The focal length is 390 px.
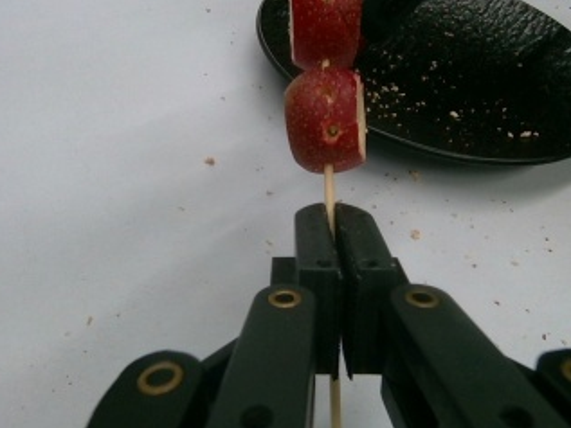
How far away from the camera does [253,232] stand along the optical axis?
15.9 centimetres

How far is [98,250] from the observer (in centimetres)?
14.8

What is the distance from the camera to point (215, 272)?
0.147 m

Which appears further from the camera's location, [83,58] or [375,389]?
[83,58]

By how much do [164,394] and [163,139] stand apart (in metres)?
0.152

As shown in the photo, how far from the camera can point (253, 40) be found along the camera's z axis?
24.9 centimetres

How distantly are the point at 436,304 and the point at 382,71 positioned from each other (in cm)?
18.9

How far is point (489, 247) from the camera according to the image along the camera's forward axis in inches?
6.55

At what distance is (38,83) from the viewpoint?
0.203 metres

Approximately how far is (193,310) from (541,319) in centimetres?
13.1

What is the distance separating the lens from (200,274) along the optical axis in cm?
14.6

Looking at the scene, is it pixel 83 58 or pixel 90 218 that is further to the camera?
pixel 83 58

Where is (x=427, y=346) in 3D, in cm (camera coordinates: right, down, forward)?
(2.1, 2.0, 5.8)

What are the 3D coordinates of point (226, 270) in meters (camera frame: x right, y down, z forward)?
(-0.022, 0.021, 0.148)

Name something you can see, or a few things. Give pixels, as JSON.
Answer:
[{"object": "thin wooden skewer", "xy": [326, 189]}]

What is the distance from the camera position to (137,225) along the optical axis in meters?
0.156

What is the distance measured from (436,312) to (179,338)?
92mm

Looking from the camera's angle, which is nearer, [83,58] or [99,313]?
[99,313]
